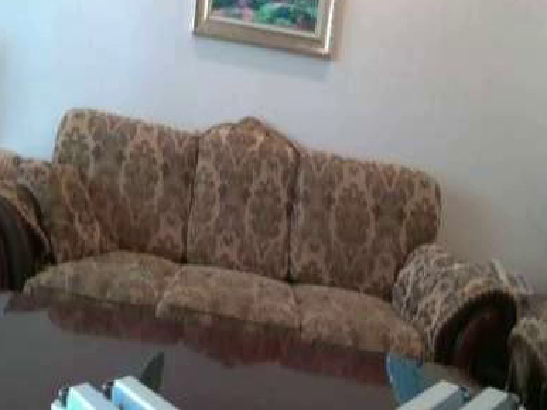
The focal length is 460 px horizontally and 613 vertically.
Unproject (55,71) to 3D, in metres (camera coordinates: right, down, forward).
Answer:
(-1.302, -0.599, 2.676)

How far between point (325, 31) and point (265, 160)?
0.716 metres

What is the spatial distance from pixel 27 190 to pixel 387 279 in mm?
1766

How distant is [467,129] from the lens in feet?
9.109

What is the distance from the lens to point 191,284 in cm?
196.5

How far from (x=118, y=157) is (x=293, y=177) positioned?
93.7cm

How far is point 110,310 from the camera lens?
1.429 m

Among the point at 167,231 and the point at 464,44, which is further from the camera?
the point at 464,44

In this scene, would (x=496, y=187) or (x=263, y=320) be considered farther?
(x=496, y=187)

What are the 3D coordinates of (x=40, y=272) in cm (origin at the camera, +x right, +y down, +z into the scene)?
(-98.1, 21.1, 186.9)

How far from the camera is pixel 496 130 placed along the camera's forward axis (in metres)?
2.781

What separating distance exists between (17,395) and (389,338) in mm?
1373

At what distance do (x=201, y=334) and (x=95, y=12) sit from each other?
192.0 centimetres

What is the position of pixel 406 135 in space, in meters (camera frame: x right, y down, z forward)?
(0.778, -0.310, 2.768)

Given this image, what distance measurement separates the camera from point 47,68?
2.674 meters

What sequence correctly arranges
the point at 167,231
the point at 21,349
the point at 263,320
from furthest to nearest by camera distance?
1. the point at 167,231
2. the point at 263,320
3. the point at 21,349

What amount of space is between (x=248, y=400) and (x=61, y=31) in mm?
2301

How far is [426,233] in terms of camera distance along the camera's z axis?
96.62 inches

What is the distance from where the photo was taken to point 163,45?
8.841 ft

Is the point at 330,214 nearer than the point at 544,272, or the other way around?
the point at 330,214

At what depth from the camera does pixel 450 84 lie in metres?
2.759

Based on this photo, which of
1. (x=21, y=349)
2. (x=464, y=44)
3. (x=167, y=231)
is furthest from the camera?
(x=464, y=44)

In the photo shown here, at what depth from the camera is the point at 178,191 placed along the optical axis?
7.950 feet
